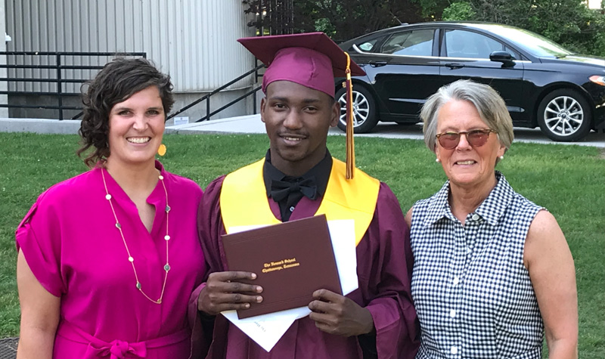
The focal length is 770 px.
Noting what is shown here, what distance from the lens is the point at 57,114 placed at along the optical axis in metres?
16.0

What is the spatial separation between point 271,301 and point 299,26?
18795mm

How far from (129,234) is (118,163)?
0.90ft

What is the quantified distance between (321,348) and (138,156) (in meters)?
0.93

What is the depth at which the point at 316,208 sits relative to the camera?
8.98ft

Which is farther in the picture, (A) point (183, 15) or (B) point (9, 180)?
(A) point (183, 15)

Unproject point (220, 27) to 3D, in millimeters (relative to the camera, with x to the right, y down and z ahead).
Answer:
(-1785, -3306, 16828)

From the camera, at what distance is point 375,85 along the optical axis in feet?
35.0

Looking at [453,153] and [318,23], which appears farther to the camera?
[318,23]

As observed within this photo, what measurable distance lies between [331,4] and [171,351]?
65.3ft

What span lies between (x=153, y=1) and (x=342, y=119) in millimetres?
6357

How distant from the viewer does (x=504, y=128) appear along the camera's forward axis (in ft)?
8.91

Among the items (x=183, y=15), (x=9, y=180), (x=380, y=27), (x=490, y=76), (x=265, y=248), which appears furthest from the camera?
(x=380, y=27)

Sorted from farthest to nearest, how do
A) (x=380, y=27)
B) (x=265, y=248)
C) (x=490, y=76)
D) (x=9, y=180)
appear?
(x=380, y=27) → (x=490, y=76) → (x=9, y=180) → (x=265, y=248)

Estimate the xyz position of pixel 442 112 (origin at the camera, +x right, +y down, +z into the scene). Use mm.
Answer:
(495, -235, 2729)

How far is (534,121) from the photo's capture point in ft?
33.1

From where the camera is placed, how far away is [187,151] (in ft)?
30.7

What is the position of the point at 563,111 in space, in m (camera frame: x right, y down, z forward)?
(3.31, -0.87, 9.84)

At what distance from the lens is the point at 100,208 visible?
8.90 ft

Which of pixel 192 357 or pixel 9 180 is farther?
pixel 9 180

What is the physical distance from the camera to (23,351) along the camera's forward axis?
8.80 ft

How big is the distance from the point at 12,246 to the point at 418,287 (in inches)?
175

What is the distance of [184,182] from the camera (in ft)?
9.80
